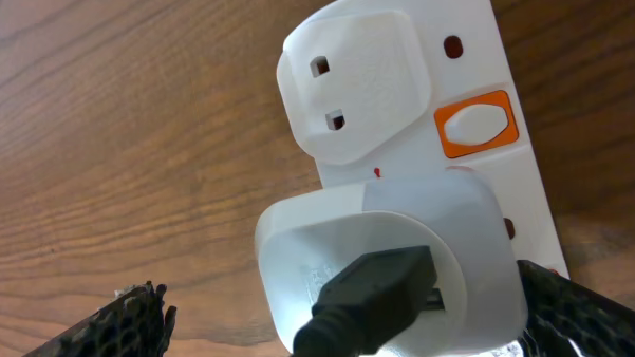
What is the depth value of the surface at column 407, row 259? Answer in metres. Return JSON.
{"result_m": 0.066}
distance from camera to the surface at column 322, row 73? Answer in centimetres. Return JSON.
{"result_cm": 11.4}
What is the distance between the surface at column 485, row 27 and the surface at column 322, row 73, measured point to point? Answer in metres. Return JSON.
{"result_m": 0.050}
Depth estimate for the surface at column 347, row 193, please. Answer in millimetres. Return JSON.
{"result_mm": 86}
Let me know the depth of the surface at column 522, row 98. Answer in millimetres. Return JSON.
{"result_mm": 111}
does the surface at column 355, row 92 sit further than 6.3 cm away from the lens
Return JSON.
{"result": true}
